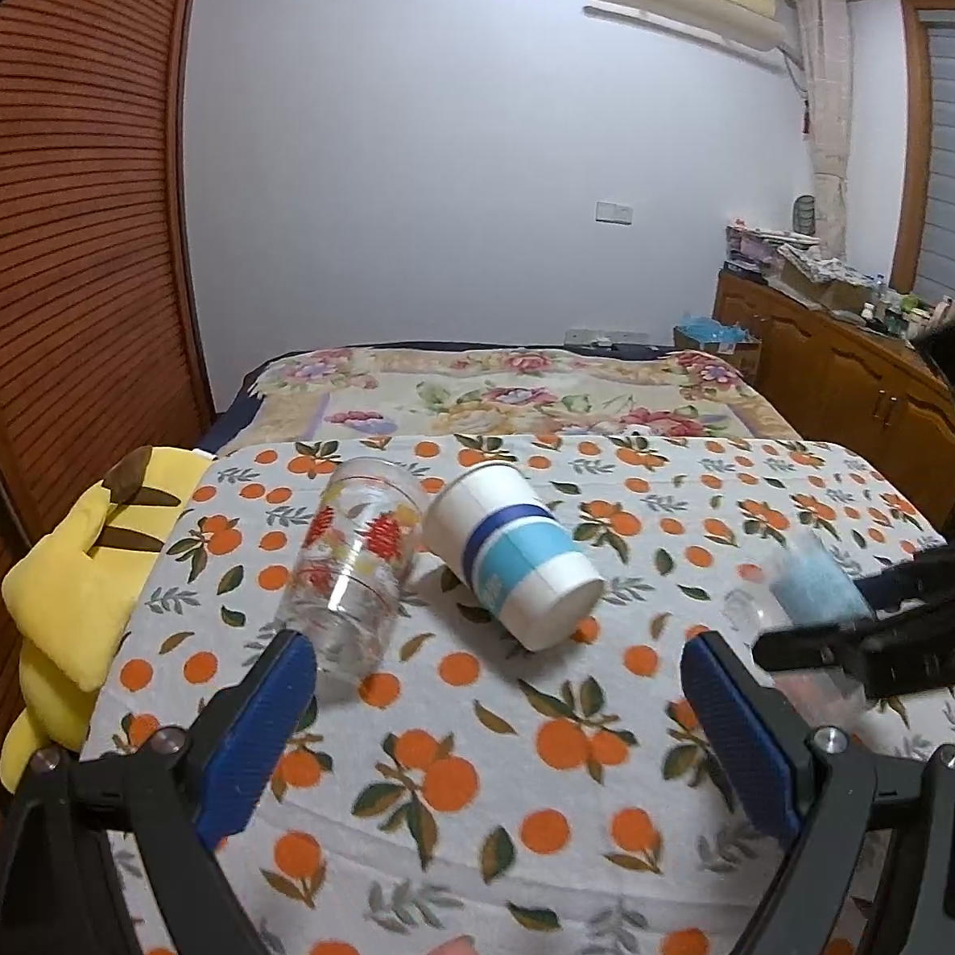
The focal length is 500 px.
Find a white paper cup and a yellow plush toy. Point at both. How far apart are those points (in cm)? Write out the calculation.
White paper cup: at (514, 557), depth ≈ 23.1 cm
Yellow plush toy: at (79, 577), depth ≈ 32.7 cm
Offset in the image plane ≈ 39.7 cm
Depth offset = 32.7 - 23.1 = 9.6 cm
Distance = √(offset in the image plane² + depth offset²) = √(39.7² + 9.6²) = 40.8 cm
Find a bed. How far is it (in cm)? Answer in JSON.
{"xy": [506, 392], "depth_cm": 117.7}
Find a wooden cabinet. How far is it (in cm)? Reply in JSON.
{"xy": [852, 384], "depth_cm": 144.2}
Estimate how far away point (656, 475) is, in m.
0.40
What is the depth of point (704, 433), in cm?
108.0
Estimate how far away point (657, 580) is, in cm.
29.6
